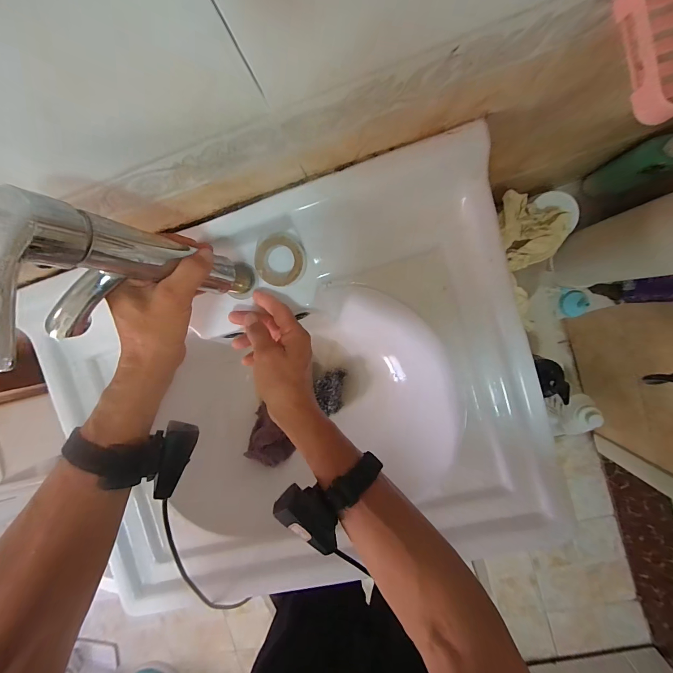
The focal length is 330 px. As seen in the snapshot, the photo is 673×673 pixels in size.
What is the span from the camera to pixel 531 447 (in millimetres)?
370

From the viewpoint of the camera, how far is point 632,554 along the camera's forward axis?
1.133 meters

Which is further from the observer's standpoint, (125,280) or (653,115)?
(125,280)

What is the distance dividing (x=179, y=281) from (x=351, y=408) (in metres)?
0.351

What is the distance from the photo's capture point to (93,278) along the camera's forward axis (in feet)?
0.900

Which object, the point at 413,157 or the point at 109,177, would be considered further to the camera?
the point at 413,157

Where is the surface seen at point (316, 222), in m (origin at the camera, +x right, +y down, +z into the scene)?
(-0.024, -0.131, 0.376)

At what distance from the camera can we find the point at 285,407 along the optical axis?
0.332m

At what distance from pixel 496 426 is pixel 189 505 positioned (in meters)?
0.438

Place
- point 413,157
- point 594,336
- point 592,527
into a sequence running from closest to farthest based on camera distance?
point 413,157 < point 594,336 < point 592,527

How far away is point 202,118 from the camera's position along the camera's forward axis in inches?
8.62

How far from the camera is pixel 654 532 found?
1.095 metres

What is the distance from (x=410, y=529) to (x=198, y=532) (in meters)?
0.333

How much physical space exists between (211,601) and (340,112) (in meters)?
0.583

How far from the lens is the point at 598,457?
1131 mm

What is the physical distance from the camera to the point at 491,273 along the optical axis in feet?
1.168

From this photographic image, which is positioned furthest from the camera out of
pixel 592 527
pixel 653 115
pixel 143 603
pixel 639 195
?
pixel 592 527

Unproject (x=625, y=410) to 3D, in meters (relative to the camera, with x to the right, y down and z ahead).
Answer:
(0.791, 0.204, 0.890)

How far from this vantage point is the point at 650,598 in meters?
1.111

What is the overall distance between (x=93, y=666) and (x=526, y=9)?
2.361m

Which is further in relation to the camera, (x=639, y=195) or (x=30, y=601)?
(x=639, y=195)

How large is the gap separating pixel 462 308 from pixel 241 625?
1.614m

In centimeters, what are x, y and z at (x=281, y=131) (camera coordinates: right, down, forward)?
(-4.3, -15.8, 25.3)
